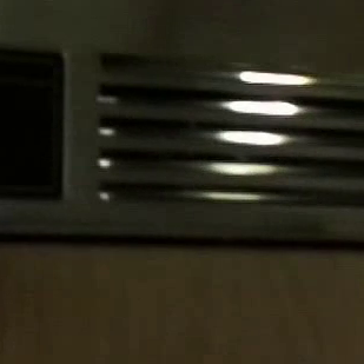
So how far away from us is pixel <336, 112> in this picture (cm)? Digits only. 19.1
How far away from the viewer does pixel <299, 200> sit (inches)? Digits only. 7.3
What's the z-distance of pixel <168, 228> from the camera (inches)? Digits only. 6.9
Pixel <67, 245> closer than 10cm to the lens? Nope.
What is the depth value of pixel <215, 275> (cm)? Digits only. 18.0
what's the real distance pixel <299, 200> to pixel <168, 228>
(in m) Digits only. 0.029
